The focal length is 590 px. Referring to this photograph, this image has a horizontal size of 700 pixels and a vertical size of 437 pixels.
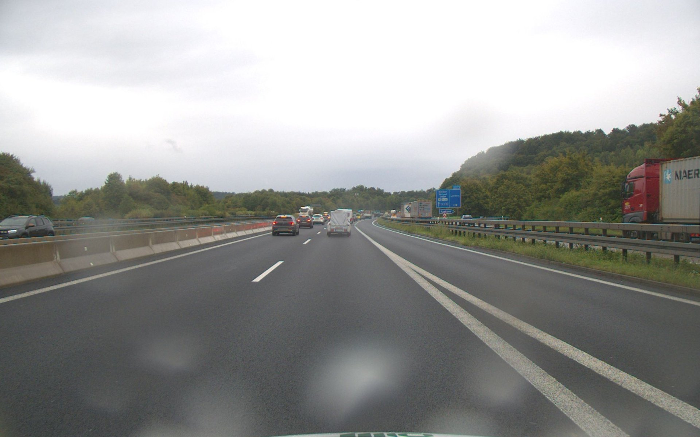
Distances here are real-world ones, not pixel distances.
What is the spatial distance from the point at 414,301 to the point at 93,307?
18.0ft

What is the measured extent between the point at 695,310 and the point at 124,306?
9.58 meters

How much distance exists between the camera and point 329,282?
44.5ft

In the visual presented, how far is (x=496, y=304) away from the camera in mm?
10408

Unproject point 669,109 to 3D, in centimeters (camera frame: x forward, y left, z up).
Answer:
(4405, -2352, 754)

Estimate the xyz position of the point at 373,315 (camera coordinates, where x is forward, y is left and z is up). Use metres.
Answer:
(9.00, -0.27, -1.47)

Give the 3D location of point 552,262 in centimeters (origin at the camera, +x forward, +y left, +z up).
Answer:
(2049, -685, -157)

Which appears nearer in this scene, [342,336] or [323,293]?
[342,336]

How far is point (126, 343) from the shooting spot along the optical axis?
23.1 ft

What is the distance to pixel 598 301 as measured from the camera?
35.9 feet

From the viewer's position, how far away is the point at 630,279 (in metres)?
15.3

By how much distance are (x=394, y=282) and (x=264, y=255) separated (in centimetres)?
996

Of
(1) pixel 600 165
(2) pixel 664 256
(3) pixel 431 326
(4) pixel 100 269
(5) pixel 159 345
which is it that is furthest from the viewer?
(1) pixel 600 165

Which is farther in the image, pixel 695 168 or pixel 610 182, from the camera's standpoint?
pixel 610 182

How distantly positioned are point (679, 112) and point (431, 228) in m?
20.8

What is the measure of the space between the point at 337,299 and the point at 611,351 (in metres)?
5.02

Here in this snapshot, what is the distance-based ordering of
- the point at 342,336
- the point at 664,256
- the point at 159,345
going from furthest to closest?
the point at 664,256, the point at 342,336, the point at 159,345

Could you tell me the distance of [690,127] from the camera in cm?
3922

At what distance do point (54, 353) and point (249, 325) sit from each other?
8.38 feet

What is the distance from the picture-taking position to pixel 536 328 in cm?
818

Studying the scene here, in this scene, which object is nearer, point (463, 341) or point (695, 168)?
point (463, 341)

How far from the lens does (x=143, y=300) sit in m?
10.5

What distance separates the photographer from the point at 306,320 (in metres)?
8.59
